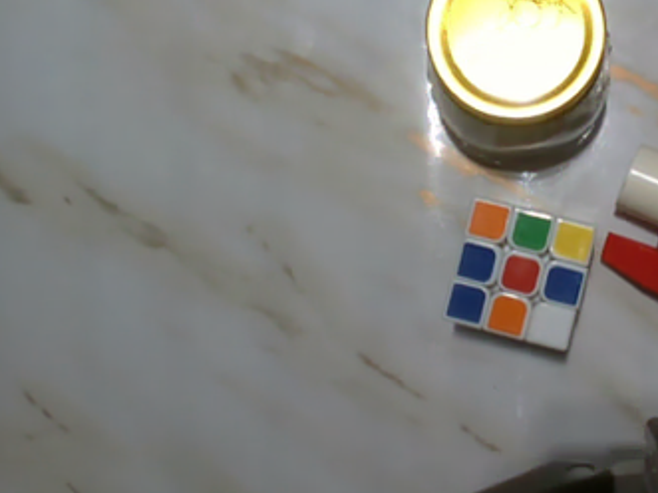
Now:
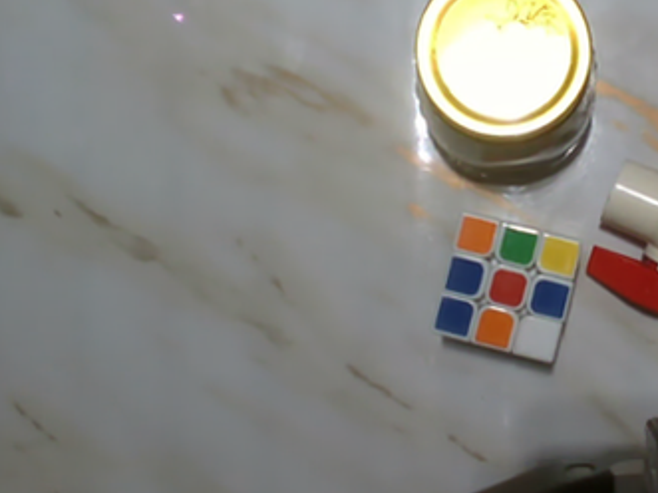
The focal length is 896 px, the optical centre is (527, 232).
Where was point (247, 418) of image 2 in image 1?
[257, 407]
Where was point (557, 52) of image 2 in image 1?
[570, 33]
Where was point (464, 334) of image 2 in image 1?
[476, 322]
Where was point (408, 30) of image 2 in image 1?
[419, 13]
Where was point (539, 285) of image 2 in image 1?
[553, 271]
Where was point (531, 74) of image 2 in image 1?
[544, 55]
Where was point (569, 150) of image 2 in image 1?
[583, 134]
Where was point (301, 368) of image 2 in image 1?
[311, 357]
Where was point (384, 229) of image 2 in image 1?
[395, 216]
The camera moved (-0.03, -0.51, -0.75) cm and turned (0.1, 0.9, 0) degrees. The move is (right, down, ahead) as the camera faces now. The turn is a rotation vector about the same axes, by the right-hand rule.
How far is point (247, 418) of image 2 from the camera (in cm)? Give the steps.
Match in image 1: (257, 407)
Lens distortion: small
Without the rotation = (257, 407) rotated by (-0.1, -0.9, 0) degrees = (241, 409)
Shift in y = 409 - 418 = -9 px, too small to triangulate
Depth by eye ≈ 43.9 cm
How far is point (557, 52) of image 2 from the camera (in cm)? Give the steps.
Match in image 1: (570, 33)
Lens distortion: small
Without the rotation = (570, 33) rotated by (-0.1, -0.9, 0) degrees = (556, 35)
Shift in y = 35 - 52 = -17 px
Pixels from centre = 35 - 232 = -197 px
Depth = (focal length * move down - pixels from centre * move ahead) / shift = (896 * (-0.51) - (-197) * (-0.75)) / (-17) = (-456.96 - 147.75) / (-17) = -604.71 / (-17) = 35.6 cm
